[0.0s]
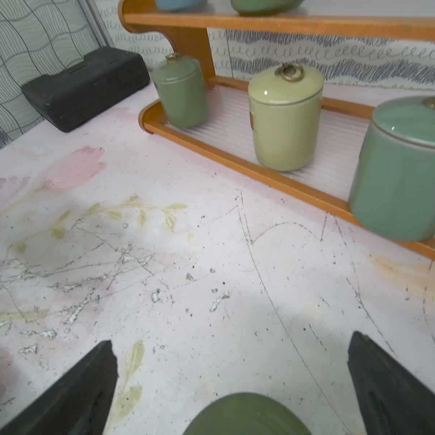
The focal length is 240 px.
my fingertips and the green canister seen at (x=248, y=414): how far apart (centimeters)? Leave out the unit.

4.1

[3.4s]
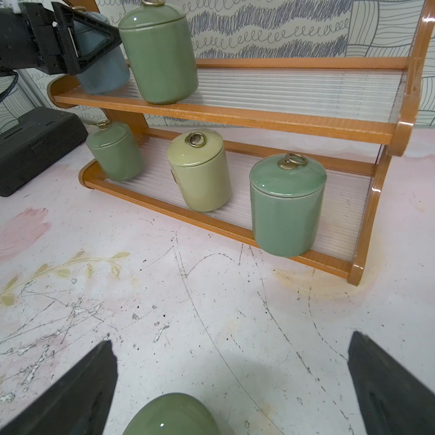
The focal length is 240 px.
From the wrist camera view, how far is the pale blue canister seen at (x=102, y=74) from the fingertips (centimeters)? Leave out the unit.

39.3

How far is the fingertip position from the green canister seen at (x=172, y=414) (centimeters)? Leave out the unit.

10.9

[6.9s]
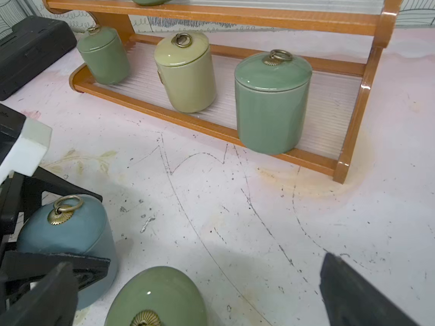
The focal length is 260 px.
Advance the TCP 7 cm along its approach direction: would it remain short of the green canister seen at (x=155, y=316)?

No.

